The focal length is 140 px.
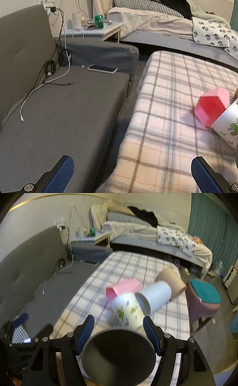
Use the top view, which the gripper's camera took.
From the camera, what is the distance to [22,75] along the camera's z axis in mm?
598

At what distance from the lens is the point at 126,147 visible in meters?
0.21

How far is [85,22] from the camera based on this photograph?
115.4cm

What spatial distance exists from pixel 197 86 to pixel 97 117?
0.36 meters

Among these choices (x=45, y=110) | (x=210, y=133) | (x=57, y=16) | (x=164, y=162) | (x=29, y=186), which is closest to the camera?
(x=29, y=186)

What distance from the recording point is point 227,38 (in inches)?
41.94

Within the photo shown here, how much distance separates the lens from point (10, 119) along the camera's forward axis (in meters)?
0.52

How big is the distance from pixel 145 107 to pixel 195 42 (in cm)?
130.3

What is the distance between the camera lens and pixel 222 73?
1.425 feet

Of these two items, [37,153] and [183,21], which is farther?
[183,21]

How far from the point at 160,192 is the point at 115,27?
123.0cm

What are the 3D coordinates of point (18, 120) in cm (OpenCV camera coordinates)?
(-44.1, 8.6, 51.3)

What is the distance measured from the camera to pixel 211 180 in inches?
2.49

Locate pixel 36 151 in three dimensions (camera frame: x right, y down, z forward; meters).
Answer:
(-0.291, 0.177, 0.410)

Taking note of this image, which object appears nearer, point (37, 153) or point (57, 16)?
point (37, 153)

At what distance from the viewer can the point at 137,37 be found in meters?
1.39

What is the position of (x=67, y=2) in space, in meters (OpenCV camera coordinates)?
(-0.438, -0.799, 0.963)

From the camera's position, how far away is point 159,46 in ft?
4.85

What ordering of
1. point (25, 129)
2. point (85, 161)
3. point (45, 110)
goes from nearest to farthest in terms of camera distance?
point (85, 161), point (25, 129), point (45, 110)

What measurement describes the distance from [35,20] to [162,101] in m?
0.78

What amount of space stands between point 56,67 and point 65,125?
48.1cm

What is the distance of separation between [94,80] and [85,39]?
1.018 feet

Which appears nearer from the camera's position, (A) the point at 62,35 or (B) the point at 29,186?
(B) the point at 29,186
